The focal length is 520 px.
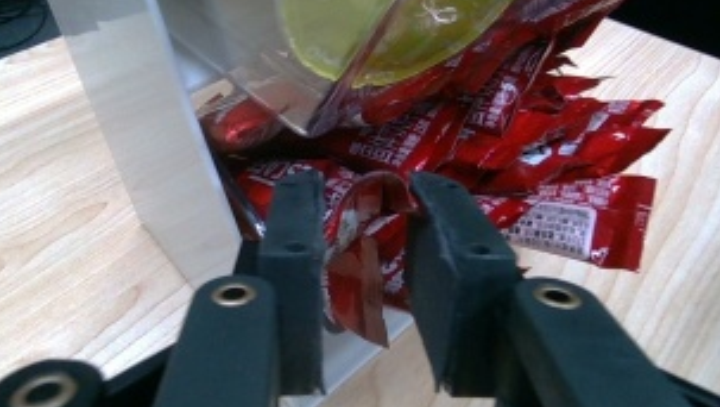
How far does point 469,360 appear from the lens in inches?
3.19

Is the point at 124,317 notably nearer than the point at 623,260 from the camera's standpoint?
No

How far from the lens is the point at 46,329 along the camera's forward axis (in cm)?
20.6

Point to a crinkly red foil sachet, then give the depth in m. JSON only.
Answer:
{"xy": [369, 258], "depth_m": 0.096}

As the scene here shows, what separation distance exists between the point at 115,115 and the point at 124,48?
5.3 centimetres

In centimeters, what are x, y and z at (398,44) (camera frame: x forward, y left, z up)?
(9.7, -0.7, 3.0)

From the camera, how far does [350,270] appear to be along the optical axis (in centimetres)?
9.7

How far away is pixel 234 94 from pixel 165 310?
0.14 metres

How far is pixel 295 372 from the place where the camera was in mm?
79

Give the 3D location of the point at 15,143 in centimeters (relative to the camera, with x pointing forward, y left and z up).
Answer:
(28.0, 19.9, 3.4)

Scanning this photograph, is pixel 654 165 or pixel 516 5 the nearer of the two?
pixel 516 5

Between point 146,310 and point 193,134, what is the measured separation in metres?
0.13

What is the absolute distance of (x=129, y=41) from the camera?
4.63 inches

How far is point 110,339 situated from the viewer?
0.675 ft

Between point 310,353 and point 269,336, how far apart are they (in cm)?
1.8

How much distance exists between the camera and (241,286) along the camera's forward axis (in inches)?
2.78

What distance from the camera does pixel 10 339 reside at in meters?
0.20

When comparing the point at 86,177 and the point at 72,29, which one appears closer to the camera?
the point at 72,29
